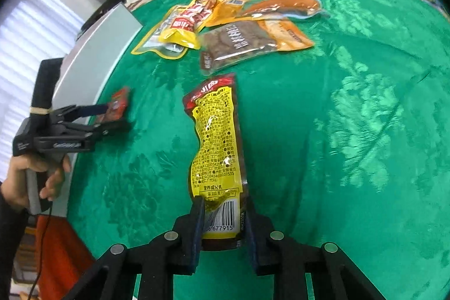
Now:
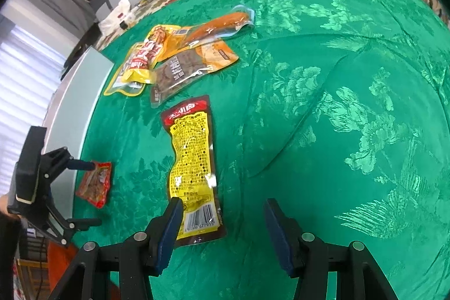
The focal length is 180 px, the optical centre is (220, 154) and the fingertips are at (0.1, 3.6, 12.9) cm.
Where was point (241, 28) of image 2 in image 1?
[314, 14]
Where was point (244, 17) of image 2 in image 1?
[316, 5]
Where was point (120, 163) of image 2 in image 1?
[143, 137]
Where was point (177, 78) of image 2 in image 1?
[239, 47]
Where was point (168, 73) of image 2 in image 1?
[226, 40]
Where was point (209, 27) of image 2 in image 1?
[276, 3]
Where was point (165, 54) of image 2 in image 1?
[216, 20]
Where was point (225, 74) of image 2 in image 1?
[297, 58]
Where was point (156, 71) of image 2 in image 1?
[203, 36]
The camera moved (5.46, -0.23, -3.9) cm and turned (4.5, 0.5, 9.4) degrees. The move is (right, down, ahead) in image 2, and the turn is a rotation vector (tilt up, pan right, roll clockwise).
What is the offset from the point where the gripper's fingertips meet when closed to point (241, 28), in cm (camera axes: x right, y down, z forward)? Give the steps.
Match in image 1: (314, 14)
Lens distortion: too large to triangulate
Depth by eye ≈ 21.2 cm
Right of the camera ≈ 2.9 cm
Down from the camera ≈ -18.2 cm
Offset = (right, down, depth) - fingertips = (2.9, -18.2, 21.2) - (0.1, 3.6, 12.9) = (2.8, -21.8, 8.3) cm
Is that point where the fingertips would close? no
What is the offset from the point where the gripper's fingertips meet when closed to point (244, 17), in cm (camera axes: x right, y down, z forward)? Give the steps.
Match in image 1: (316, 5)
Lens distortion: too large to triangulate
Depth by eye ≈ 19.6 cm
Right of the camera ≈ 3.3 cm
Down from the camera ≈ -19.1 cm
Offset = (right, down, depth) - fingertips = (3.3, -19.1, 19.6) - (0.1, 3.6, 12.9) = (3.2, -22.7, 6.7) cm
Is that point where the fingertips would close? no
